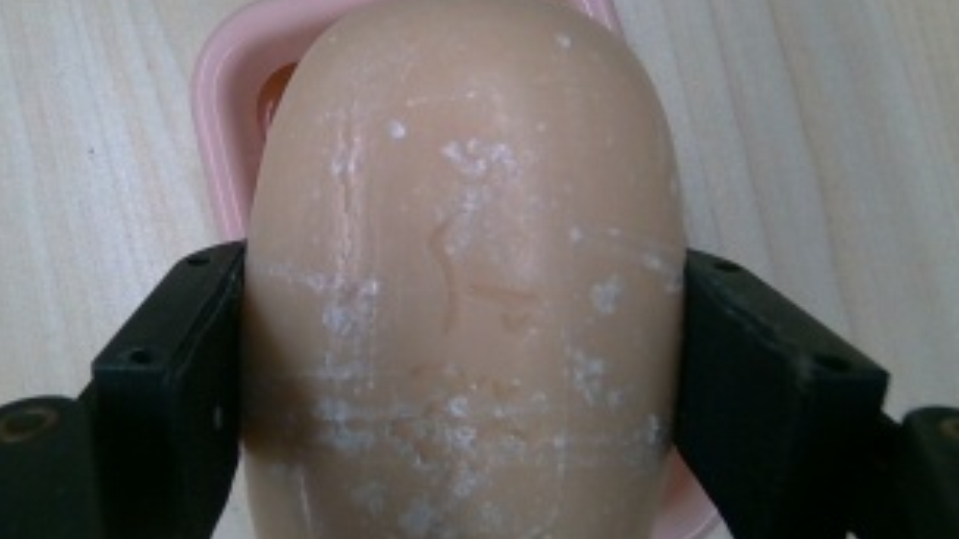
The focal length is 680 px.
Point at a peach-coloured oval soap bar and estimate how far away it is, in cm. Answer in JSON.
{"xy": [468, 286], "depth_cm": 7.2}
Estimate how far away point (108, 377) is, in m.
0.064
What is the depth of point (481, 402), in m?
0.071
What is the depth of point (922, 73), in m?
0.157
